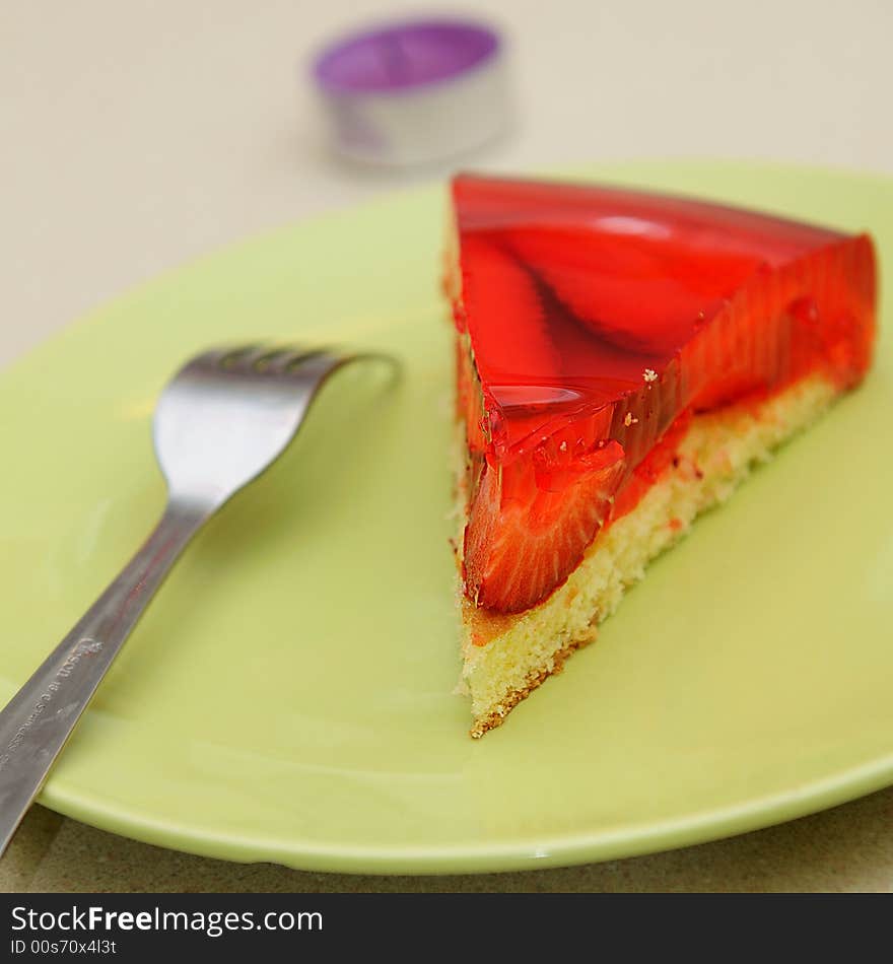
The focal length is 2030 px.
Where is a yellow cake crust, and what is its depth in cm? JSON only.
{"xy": [624, 549], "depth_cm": 33.8}
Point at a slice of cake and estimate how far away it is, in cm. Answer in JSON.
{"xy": [621, 395], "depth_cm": 32.2}
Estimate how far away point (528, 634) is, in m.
0.319
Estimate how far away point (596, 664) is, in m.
0.318
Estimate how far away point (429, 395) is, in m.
0.390
